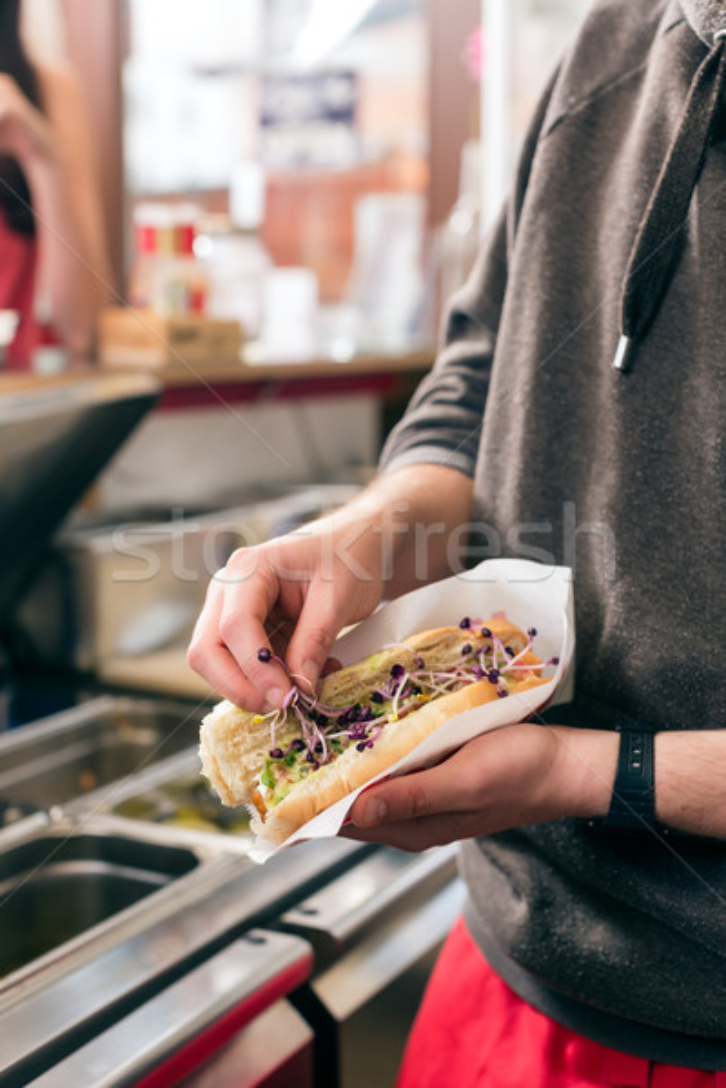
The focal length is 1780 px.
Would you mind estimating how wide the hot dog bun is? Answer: 7.4 centimeters wide.
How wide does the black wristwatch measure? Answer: Around 2.5 centimeters, I'd say.
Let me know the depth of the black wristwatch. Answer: Roughly 114.1 centimeters from the viewpoint.
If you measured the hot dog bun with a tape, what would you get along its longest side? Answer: Looks like 23.3 centimeters.
